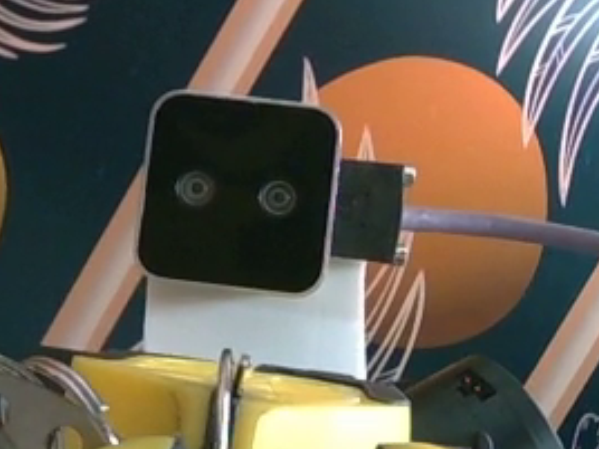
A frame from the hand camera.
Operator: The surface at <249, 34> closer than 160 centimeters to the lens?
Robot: yes
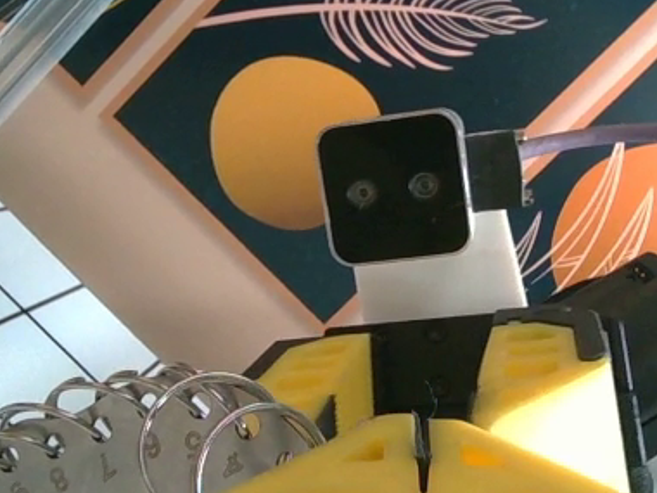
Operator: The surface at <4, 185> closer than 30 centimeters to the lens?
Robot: no
